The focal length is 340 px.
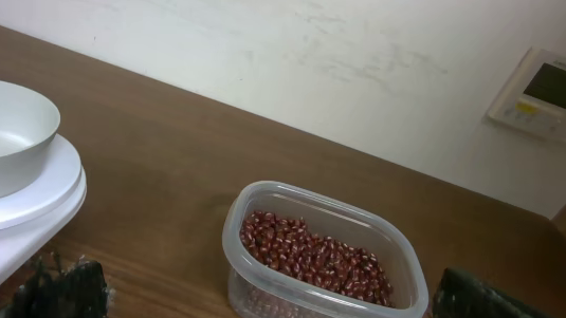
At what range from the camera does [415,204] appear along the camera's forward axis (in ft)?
1.78

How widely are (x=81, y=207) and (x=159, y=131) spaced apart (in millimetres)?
175

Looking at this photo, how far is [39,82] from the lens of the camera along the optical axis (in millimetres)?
465

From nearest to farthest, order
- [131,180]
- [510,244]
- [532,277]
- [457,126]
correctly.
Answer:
[131,180] → [532,277] → [510,244] → [457,126]

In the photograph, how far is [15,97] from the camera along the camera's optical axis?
11.14 inches

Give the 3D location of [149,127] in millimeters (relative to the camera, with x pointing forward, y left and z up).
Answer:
(467, 183, 44)

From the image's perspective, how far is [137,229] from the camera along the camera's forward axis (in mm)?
312

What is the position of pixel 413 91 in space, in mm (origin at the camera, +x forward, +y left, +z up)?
(586, -221, 115)

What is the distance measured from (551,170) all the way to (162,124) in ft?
2.24

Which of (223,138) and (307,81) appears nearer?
(223,138)

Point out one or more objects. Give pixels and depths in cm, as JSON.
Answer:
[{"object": "container", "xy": [256, 282], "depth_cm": 22.5}]

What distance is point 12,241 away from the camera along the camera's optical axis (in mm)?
235

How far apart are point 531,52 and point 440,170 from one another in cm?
23.9

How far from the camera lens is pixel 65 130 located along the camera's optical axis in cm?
39.6

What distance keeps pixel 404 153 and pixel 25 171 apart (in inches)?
22.63

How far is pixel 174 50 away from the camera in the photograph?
0.58 metres

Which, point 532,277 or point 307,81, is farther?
point 307,81

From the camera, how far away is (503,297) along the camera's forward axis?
0.07 metres
